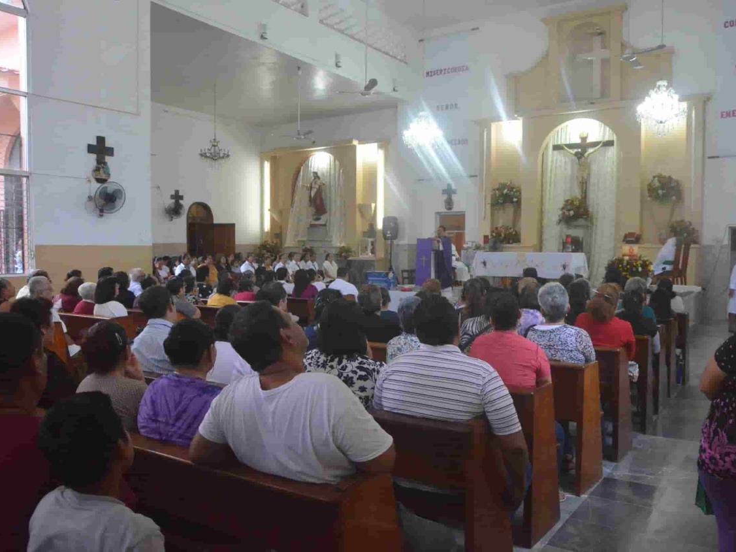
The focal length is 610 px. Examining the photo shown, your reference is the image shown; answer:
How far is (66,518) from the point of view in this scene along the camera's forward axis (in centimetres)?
126

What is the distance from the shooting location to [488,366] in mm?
2311

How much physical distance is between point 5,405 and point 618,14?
13.4m

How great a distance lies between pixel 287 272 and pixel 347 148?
337 inches

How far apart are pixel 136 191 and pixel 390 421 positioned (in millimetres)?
8183

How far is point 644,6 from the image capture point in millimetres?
12084

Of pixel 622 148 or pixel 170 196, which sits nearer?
pixel 622 148

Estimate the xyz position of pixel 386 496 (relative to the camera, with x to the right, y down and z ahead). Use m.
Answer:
(0.06, 0.66, 1.83)

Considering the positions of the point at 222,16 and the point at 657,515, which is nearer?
the point at 657,515

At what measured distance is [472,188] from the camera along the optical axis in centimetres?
1416

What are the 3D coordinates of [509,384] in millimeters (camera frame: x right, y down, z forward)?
(684, 523, 2943)

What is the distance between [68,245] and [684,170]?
35.7ft

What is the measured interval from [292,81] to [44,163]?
624 centimetres

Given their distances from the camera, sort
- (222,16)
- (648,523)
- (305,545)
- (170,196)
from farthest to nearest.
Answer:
(170,196), (222,16), (648,523), (305,545)

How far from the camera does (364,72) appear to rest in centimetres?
1319

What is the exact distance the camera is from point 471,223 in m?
14.2

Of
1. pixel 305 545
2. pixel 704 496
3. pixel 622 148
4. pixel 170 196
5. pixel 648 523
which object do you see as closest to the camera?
pixel 305 545

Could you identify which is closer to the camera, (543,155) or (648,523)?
(648,523)

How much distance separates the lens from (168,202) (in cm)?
1502

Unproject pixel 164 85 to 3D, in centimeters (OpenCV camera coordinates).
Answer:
(-451, -422, 1345)

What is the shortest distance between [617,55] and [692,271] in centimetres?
464

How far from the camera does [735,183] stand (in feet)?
36.7

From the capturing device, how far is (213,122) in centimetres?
1610
